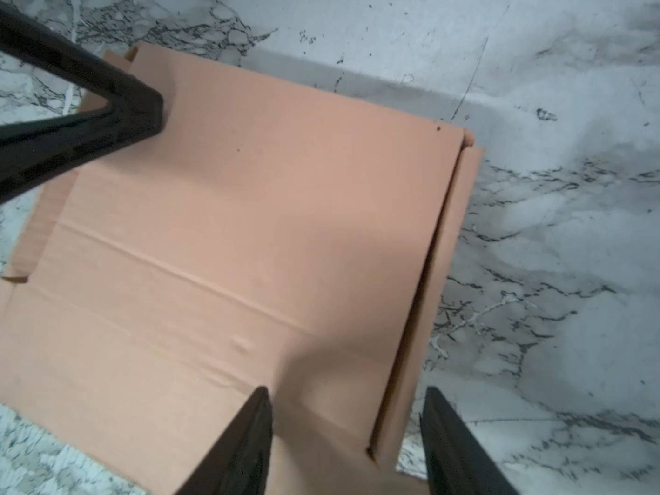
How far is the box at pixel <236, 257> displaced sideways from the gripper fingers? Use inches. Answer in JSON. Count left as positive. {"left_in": 1.5}
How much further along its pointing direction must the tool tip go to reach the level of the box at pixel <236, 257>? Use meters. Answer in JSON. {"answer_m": 0.032}
